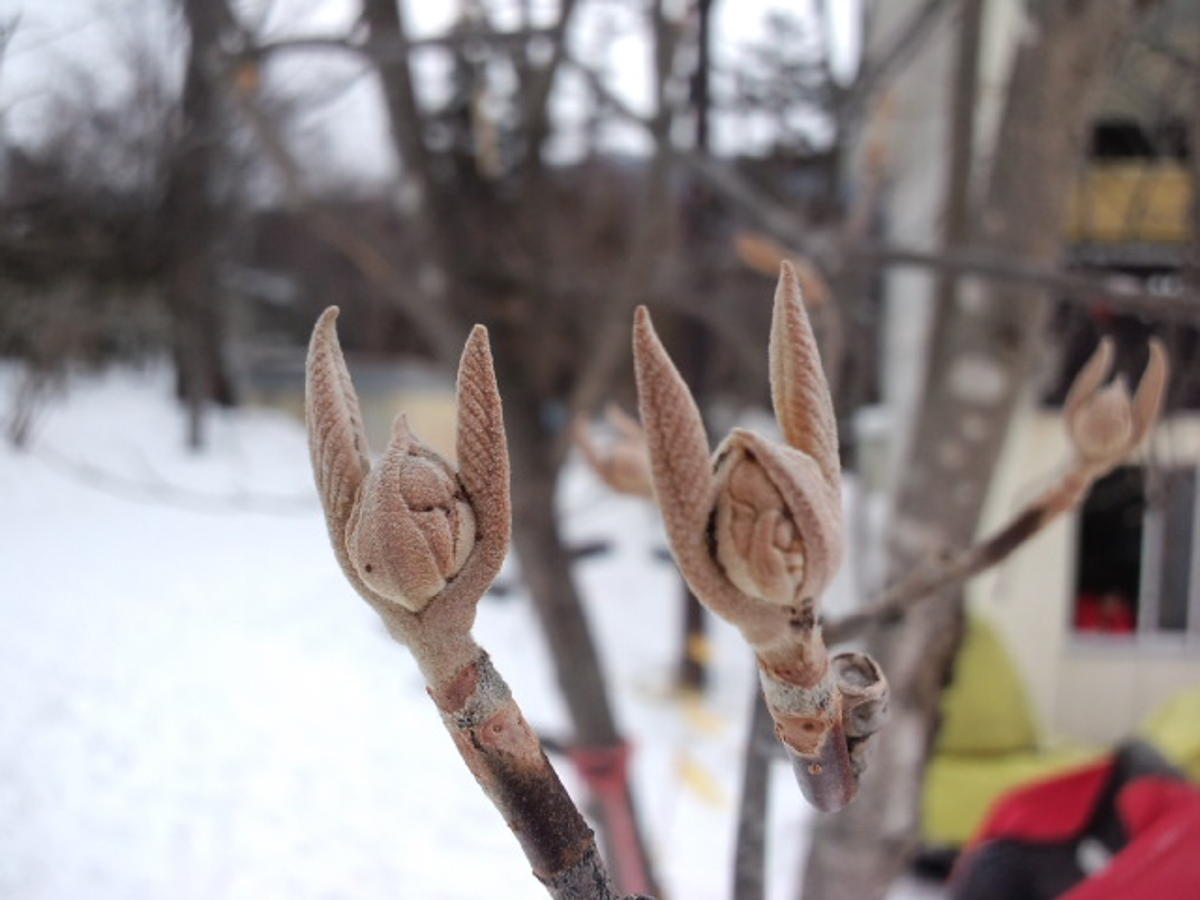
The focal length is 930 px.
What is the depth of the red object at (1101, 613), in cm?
295.8
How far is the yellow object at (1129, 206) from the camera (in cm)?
255.7
